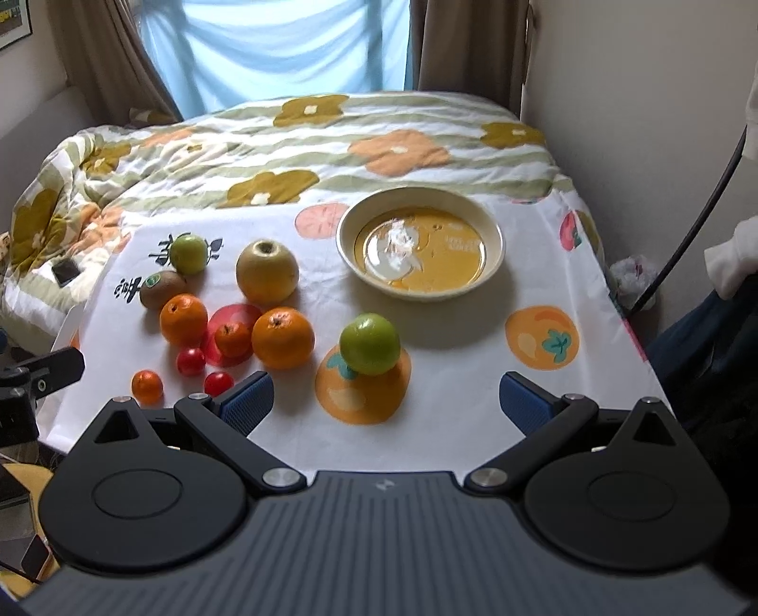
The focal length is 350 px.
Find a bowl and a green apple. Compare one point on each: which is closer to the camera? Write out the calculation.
Bowl: at (393, 200), depth ≈ 46.3 cm
Green apple: at (369, 343), depth ≈ 29.9 cm
Depths: 29.9 < 46.3
Closer: green apple
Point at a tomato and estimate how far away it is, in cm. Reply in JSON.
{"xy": [190, 360], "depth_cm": 30.8}
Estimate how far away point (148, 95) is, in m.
1.257
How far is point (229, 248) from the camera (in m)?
0.442
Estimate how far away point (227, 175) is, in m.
0.917
